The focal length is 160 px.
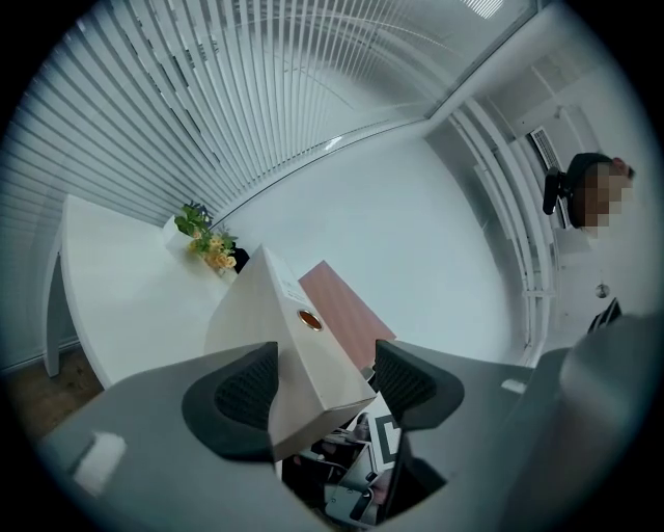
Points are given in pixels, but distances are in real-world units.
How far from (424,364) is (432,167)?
1678mm

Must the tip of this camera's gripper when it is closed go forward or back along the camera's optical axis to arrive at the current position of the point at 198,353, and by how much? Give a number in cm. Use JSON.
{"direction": "forward", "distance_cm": 6.0}

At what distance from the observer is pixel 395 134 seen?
0.832 m

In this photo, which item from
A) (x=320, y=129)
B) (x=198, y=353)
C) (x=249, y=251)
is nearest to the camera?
(x=198, y=353)

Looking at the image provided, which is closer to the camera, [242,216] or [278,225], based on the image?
[242,216]

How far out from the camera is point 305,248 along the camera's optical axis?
2.920ft

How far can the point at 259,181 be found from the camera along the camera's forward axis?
568 millimetres

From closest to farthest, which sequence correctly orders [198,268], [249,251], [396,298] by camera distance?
[198,268], [249,251], [396,298]

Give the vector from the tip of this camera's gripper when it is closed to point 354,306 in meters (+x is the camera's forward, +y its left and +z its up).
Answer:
(0.205, -0.035, -0.033)

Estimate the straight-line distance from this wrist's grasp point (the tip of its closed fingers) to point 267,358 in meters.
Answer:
0.057

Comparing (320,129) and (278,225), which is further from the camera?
(278,225)

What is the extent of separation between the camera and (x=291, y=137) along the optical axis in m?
0.467

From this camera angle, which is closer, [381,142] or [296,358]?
[296,358]

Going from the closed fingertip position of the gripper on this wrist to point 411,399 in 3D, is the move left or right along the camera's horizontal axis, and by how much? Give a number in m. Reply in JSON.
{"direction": "right", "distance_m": 0.027}

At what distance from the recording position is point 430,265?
1.083 meters

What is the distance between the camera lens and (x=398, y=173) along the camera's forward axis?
106.4 cm

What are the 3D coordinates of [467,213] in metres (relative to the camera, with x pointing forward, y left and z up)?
(1.233, -1.326, 0.500)

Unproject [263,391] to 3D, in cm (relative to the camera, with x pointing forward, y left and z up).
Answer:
(6.5, 3.7, -6.8)

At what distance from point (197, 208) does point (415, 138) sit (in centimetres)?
173.3

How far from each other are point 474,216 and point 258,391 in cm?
200.0

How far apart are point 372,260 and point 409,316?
49.5cm

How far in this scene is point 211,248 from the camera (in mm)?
463

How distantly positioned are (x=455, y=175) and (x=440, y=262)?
98.7cm

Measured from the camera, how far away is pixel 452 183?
3.982 ft

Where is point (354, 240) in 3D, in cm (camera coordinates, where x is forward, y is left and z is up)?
(95.4, -12.9, 14.5)

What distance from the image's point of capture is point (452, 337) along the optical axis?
44.18 inches

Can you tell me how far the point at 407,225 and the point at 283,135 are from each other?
94.8 centimetres
